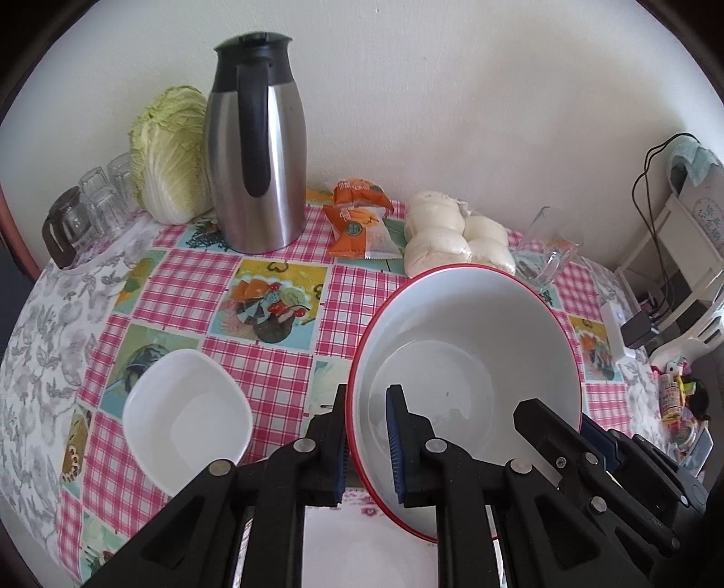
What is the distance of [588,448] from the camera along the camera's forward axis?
0.078m

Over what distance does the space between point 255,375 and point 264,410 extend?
3.8 centimetres

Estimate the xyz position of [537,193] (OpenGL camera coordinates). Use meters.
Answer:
(0.332, 0.243, -0.427)

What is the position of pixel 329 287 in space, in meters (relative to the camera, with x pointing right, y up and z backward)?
(-0.044, 0.037, -0.326)

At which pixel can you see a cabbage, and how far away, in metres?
(169, 154), 0.233 metres

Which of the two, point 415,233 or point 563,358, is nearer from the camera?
point 563,358

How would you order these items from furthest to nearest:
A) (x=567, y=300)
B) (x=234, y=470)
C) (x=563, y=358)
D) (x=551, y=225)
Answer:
(x=567, y=300)
(x=551, y=225)
(x=563, y=358)
(x=234, y=470)

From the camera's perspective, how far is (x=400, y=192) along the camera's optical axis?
46.9 cm

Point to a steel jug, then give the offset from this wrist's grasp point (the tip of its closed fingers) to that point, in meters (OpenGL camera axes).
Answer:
[256, 149], offset (-0.092, 0.177, -0.058)

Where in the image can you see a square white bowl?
(185, 416)

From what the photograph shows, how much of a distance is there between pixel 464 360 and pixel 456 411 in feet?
0.100

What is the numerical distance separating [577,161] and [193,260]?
0.670 m

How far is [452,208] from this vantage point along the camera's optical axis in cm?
33.5

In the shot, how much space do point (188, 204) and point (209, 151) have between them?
4.58 inches

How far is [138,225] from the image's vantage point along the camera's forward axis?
1.093 ft

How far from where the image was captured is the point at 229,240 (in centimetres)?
33.2

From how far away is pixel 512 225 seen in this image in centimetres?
49.5

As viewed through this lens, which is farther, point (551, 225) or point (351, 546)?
point (551, 225)

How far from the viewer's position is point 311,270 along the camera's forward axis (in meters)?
0.338

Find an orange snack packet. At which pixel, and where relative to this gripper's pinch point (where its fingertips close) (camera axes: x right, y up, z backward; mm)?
(362, 226), offset (-4, 148, -200)

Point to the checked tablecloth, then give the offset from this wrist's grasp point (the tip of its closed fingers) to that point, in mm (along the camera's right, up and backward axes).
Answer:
(271, 375), offset (-94, -21, -129)

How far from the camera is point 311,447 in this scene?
7.9cm
